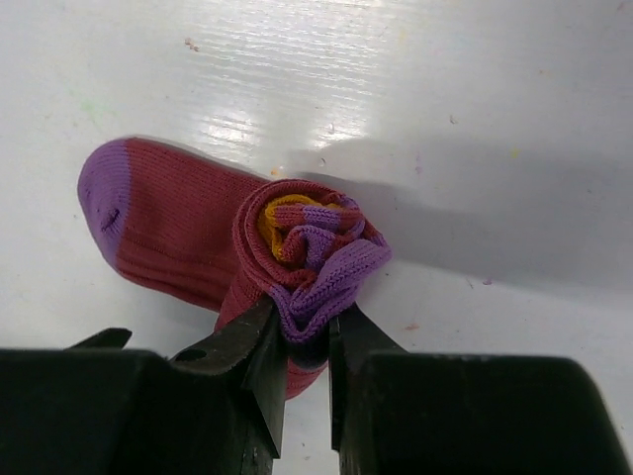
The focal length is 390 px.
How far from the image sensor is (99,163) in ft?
0.570

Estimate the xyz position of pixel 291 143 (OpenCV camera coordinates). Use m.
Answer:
(-0.013, -0.036, 0.152)

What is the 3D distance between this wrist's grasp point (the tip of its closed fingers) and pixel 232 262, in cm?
4.4

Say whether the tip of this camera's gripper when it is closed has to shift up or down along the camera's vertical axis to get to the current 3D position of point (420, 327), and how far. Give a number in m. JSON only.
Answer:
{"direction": "down", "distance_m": 0.024}

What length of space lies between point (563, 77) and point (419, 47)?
0.144 ft

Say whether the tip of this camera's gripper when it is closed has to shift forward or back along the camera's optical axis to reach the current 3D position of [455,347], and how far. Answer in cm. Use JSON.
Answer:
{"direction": "forward", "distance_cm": 2.9}

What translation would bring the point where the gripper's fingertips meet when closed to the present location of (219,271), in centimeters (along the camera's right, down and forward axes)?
(-4.3, -0.2, 2.9)

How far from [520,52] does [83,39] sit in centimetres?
16.3

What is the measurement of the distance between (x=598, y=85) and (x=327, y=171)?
0.299 feet

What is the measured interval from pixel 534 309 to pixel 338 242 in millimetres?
90

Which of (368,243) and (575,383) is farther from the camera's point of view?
(368,243)

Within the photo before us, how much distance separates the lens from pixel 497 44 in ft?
0.380

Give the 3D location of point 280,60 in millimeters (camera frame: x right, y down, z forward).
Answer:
(-16, -62, 137)

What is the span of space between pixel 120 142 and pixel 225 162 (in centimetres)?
5.0

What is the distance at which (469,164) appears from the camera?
0.447 feet

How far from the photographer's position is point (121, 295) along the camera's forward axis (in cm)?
23.4

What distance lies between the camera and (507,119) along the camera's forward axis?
4.94 inches

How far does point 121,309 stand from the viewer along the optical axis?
0.790ft

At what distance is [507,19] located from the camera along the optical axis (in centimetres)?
11.2

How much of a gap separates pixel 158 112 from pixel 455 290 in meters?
0.145

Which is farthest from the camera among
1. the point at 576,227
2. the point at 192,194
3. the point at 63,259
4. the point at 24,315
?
the point at 24,315

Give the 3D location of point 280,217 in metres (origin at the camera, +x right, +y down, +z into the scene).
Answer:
(-0.015, -0.006, 0.130)

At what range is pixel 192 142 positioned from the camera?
0.540 ft

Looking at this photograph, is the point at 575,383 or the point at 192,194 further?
the point at 192,194

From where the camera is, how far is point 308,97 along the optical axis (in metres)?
0.141

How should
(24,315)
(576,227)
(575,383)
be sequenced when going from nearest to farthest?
1. (575,383)
2. (576,227)
3. (24,315)

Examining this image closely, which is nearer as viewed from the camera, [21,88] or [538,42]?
[538,42]
